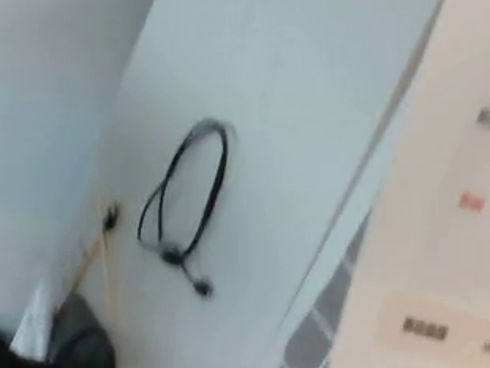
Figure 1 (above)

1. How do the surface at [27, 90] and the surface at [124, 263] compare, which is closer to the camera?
surface at [124, 263]
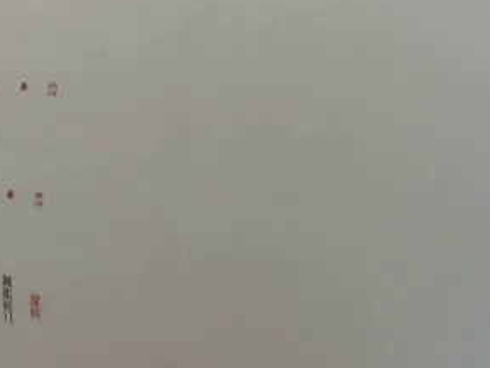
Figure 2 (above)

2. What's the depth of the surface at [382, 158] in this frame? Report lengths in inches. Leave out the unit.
9.0
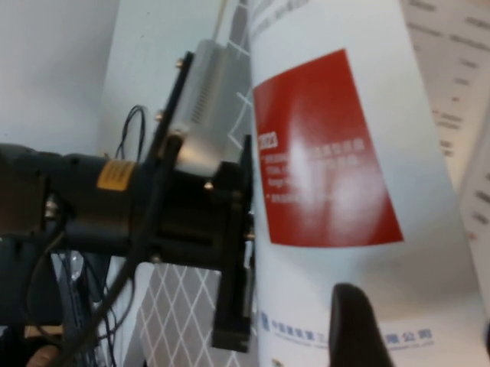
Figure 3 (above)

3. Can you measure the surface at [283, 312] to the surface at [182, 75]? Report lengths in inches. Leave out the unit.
5.6
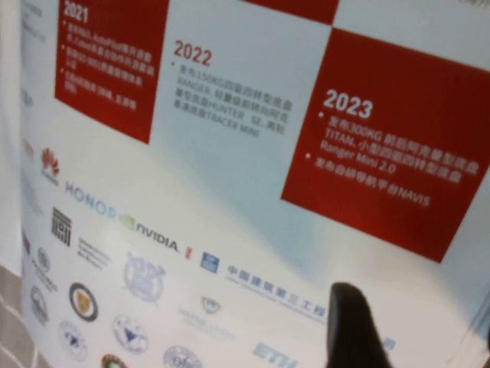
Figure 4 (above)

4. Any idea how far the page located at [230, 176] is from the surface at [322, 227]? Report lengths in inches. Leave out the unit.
1.2
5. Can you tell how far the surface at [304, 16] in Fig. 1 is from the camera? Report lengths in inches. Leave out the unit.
28.7
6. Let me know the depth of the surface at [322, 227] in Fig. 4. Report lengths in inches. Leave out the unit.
5.0
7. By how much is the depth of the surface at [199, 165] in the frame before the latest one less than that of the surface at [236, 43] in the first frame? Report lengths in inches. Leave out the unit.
23.6
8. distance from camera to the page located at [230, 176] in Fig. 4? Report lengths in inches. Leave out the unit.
5.3
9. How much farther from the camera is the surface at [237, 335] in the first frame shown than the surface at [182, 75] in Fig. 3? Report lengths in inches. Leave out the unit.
17.6
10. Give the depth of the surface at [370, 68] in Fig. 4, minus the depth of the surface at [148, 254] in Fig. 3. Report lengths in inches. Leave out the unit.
-5.0
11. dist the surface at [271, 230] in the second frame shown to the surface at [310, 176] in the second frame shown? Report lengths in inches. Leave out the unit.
0.6
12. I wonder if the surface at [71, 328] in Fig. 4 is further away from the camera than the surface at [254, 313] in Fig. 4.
yes
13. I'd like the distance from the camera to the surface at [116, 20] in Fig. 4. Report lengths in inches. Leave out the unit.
5.5
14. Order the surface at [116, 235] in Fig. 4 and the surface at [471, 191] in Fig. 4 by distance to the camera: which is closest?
surface at [471, 191] in Fig. 4
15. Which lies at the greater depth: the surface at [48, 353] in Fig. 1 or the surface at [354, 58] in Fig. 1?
surface at [48, 353] in Fig. 1
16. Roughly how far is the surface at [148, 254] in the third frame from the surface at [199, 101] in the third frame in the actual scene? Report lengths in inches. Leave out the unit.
3.3
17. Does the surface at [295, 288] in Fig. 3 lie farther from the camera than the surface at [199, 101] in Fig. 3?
no
